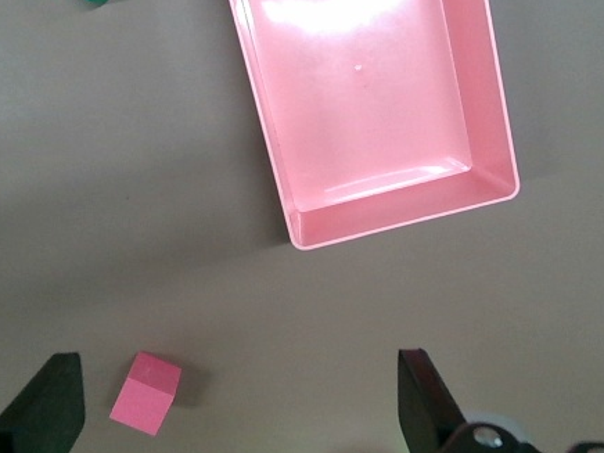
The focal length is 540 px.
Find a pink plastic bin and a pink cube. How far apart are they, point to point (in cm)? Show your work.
Pink plastic bin: at (360, 0), depth ≈ 60.0 cm
Pink cube: at (144, 399), depth ≈ 63.3 cm
Difference in the image plane ≈ 52.6 cm
Depth difference = 63.3 − 60.0 = 3.3 cm
Straight-line distance = √(difference in the image plane² + depth difference²) = √(52.6² + 3.3²) = 52.7 cm
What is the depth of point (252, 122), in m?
0.627
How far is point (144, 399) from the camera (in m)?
0.633
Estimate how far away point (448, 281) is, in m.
0.670
